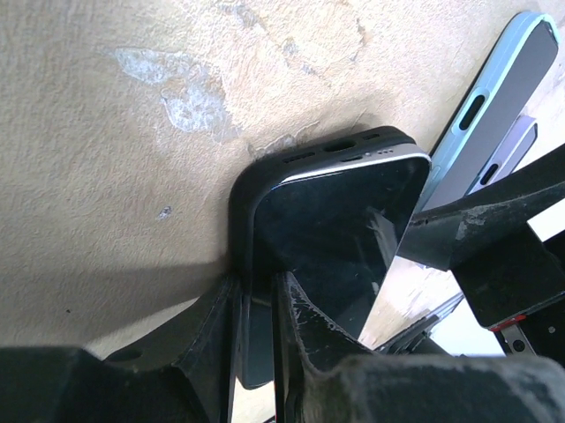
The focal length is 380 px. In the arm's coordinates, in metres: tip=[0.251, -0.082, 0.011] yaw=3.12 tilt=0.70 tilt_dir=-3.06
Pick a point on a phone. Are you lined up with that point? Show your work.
Phone: at (525, 50)
Going straight down, the gripper lands at: (257, 279)
Gap right in the picture ≈ 0.170 m
Gap up in the picture ≈ 0.051 m
Picture right, in the arm's axes = (cos(yaw), sin(yaw)) = (cos(3.12), sin(3.12)) = (-1.000, 0.022)
Picture up, in the arm's axes = (-sin(yaw), cos(yaw)) = (-0.022, -1.000)
Move = gap right × picture right + gap up × picture up = 0.170 × (-1.000, 0.022) + 0.051 × (-0.022, -1.000) = (-0.171, -0.047) m
Target = tip + move = (0.251, -0.082) + (-0.171, -0.047) = (0.080, -0.129) m
Distance to move = √((-0.171)² + (-0.047)²) = 0.177 m
Lined up (within 0.02 m)? 0.177 ≥ 0.02, so no
